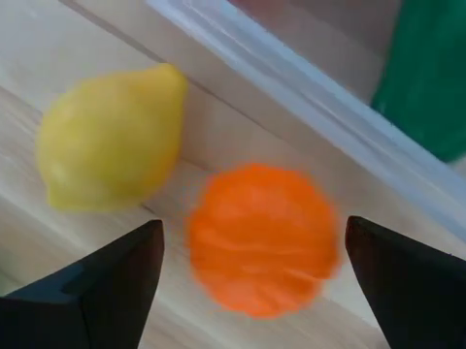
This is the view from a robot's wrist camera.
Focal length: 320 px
[request] If a card slides sideways across the lens and the orange fruit at x=262, y=240 is still visible after the yellow lemon is hidden, which side did the card come from, right or left?
[reply] left
[request] From the camera's view, can you rule out the yellow lemon being to the left of the orange fruit at x=262, y=240?
[reply] no
[request] If the image is read out row by row starting from the top, is the yellow lemon reached before the orange fruit at x=262, y=240?
[reply] yes
[request] Moving your eyes downward from the top of the picture, which do you hit first: the yellow lemon or the orange fruit at x=262, y=240?
[reply] the yellow lemon
